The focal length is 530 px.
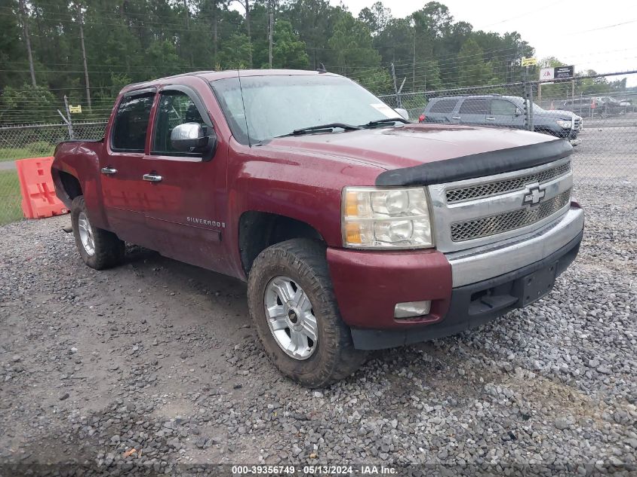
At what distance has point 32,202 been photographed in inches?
374

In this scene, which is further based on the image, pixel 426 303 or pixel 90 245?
pixel 90 245

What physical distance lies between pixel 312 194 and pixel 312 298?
1.93 ft

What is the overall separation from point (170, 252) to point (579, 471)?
3.29 m

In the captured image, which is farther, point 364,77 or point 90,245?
point 364,77

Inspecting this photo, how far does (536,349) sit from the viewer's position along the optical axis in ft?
11.6

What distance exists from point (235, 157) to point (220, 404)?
5.10ft

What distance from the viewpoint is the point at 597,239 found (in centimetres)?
605

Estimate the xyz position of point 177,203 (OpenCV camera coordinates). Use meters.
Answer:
(-1.07, -0.26, 4.06)

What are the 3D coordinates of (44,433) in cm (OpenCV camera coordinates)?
(-154, 110, 301)

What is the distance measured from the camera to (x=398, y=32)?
7376 cm

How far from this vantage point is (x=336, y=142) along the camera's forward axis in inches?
127

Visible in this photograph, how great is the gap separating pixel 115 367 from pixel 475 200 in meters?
2.68

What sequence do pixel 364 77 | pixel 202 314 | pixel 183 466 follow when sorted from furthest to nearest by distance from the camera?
1. pixel 364 77
2. pixel 202 314
3. pixel 183 466

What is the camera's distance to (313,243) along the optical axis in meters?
3.16

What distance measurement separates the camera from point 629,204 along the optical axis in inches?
310

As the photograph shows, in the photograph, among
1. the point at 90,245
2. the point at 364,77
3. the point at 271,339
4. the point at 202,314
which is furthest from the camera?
the point at 364,77

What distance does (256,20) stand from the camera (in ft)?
195

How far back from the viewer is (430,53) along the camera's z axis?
70.7m

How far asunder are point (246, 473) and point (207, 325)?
6.00ft

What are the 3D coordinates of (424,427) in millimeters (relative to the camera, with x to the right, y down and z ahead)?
(561, 1003, 2831)

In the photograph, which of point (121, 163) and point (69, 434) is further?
point (121, 163)

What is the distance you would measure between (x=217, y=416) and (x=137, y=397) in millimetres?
604
